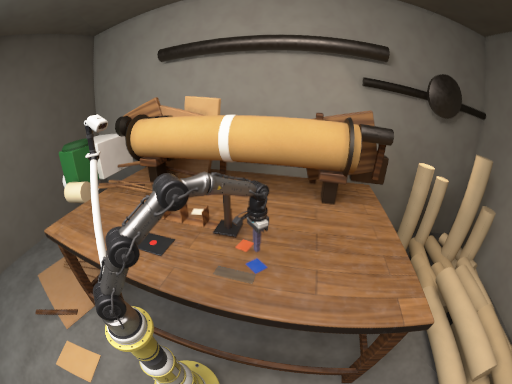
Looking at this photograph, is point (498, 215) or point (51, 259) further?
point (51, 259)

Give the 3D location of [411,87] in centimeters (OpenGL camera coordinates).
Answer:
(166.6, 112.0, -170.0)

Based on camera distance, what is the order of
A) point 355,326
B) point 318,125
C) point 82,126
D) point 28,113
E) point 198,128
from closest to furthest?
point 355,326
point 318,125
point 198,128
point 28,113
point 82,126

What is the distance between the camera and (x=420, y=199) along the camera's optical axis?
5.455 ft

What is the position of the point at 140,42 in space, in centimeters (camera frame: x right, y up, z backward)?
(-157.1, 203.4, -214.4)

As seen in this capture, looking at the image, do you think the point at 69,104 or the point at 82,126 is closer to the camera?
the point at 69,104

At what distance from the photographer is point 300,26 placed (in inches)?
69.52

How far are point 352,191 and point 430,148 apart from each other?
1.498 metres

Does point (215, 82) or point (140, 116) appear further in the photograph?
point (215, 82)

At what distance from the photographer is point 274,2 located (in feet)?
5.543

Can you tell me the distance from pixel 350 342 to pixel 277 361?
55.0 cm

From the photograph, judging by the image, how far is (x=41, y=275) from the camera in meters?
1.415

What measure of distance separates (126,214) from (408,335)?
2230 mm

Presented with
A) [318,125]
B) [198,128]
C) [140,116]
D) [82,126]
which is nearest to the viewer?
[318,125]

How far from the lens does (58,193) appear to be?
2.257 metres

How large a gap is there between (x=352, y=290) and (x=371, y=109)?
6.521ft

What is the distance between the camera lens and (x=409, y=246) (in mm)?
1963

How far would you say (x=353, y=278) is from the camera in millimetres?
754

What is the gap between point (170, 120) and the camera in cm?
132.6

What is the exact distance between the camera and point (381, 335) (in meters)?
0.702

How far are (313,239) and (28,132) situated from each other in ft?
11.360

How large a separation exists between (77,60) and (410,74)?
4506 mm

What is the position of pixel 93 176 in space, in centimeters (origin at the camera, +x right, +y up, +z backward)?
(-63.1, 6.0, -67.1)
